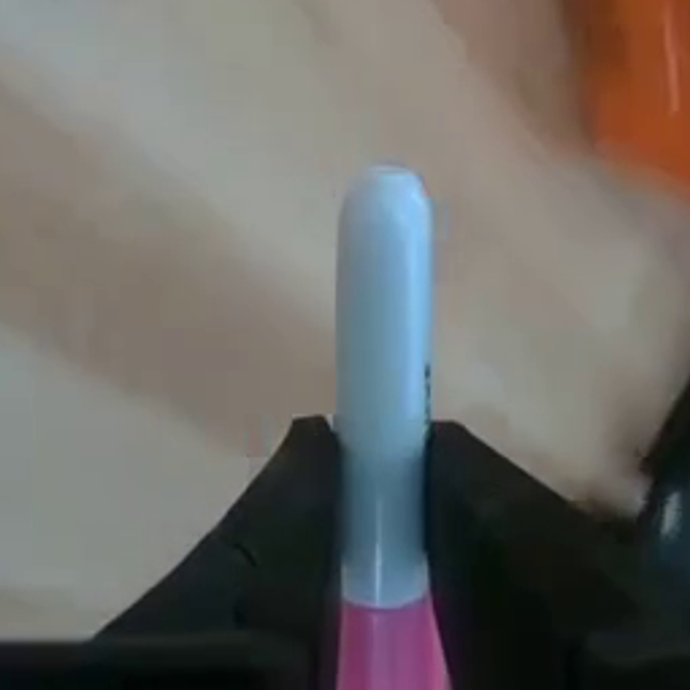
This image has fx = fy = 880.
For the log: distance between the white marker barrel @ (385,215) and the pink-and-white felt-tip marker @ (391,677)?
2.1 inches

distance from camera to the white marker barrel @ (385,215)?
3.6 inches

Estimate the physical length of the white marker barrel @ (385,215) from the picture.
1.9 inches

